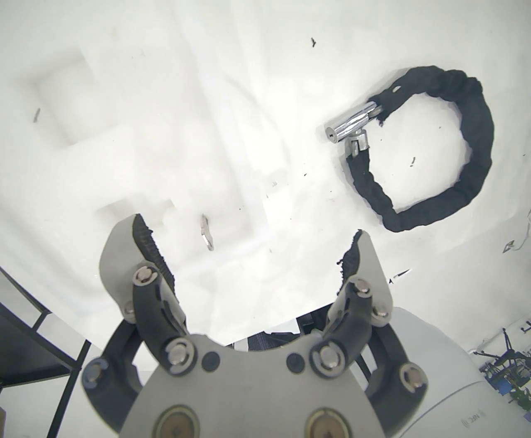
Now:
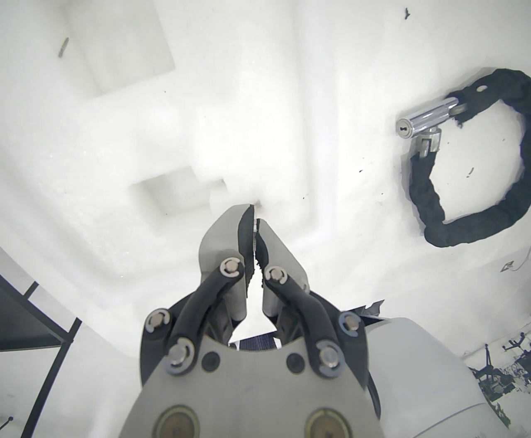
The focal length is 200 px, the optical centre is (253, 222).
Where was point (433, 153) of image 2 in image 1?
[364, 151]
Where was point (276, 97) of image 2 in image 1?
[217, 126]
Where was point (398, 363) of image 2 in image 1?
hidden
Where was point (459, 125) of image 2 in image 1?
[380, 124]
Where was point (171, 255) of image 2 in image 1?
hidden
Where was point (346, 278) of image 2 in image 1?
[320, 271]
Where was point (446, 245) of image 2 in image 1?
[401, 229]
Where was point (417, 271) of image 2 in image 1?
[389, 258]
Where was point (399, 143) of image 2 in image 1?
[334, 147]
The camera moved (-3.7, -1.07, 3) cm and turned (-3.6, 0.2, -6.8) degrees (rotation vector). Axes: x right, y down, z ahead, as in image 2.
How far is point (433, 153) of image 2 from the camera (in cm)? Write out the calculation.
Same point in image 1: (364, 151)
Lens distortion: too large to triangulate
Estimated depth: about 16.6 cm
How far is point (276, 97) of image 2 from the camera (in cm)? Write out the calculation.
Same point in image 1: (217, 126)
Lens distortion: small
Without the rotation = (217, 126) rotated by (3.6, -0.2, 6.8) degrees = (228, 106)
Parallax in x = 228 - 276 = -48 px
Pixels from centre = 228 - 253 = -25 px
Depth = (focal length * move right - pixels from centre * move ahead) / parallax = (200 * (-3.7) - (-25) * 3) / (-48) = (-740 - (-75)) / (-48) = -665 / (-48) = 13.9 cm
